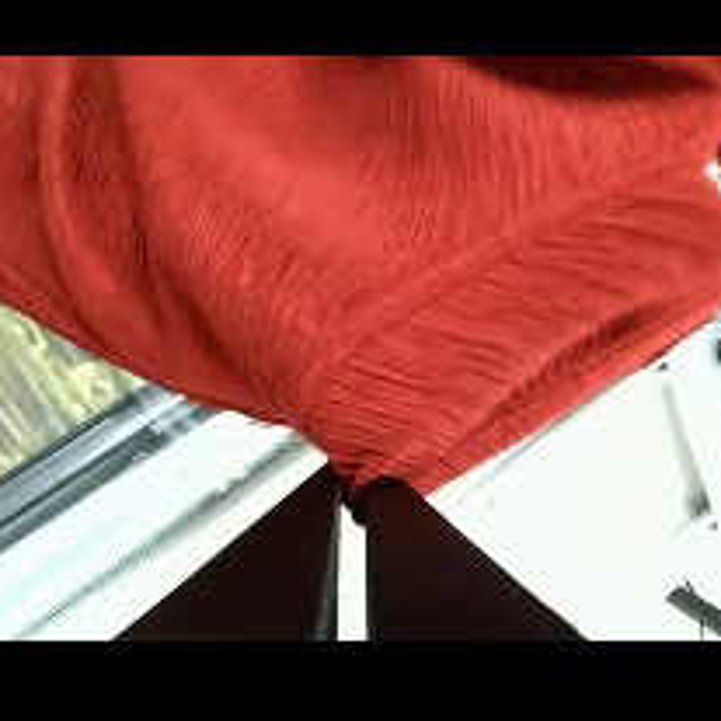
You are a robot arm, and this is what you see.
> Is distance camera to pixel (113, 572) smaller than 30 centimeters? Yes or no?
No
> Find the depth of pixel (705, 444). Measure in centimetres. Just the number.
52.8
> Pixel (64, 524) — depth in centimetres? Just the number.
36.8
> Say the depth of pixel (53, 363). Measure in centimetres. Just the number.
34.8
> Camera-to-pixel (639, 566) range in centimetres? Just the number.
52.8
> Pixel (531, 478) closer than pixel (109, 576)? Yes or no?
No
